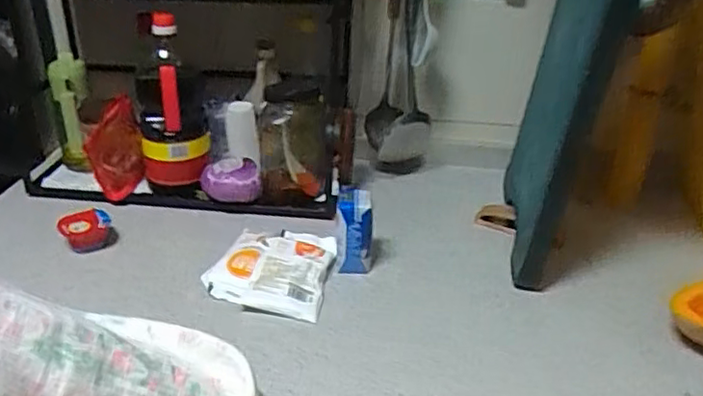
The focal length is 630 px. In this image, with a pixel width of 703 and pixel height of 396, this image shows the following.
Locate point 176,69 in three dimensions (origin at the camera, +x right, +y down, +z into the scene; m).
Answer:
(-0.280, -0.205, 0.991)

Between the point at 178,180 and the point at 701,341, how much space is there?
76.1cm

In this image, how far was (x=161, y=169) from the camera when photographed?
1.035 meters

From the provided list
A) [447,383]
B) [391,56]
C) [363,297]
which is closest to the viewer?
[447,383]

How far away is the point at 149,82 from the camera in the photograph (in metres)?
1.015

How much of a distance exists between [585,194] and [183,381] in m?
0.886

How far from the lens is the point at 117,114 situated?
40.30 inches

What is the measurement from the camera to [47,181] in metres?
1.114

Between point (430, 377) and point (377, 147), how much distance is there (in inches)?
19.80

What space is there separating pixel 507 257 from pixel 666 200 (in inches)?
10.87

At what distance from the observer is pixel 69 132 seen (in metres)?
1.093

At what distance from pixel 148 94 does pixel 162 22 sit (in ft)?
0.416

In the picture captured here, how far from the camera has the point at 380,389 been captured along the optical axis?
0.671 metres

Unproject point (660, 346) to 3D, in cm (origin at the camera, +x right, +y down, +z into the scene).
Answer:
(35.2, 16.9, 73.4)

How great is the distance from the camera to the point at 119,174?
103.3cm

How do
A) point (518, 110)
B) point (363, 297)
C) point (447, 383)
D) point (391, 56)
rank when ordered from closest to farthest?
point (447, 383) < point (363, 297) < point (518, 110) < point (391, 56)

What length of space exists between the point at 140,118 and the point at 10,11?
324 mm

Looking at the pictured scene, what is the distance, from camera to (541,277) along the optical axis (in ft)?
2.722

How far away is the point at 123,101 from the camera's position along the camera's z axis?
1.009 metres

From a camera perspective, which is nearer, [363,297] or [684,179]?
[363,297]

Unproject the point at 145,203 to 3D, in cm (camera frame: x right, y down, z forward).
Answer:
(-34.4, 1.0, 103.1)

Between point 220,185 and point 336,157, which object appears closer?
point 220,185

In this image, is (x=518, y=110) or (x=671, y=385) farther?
(x=518, y=110)
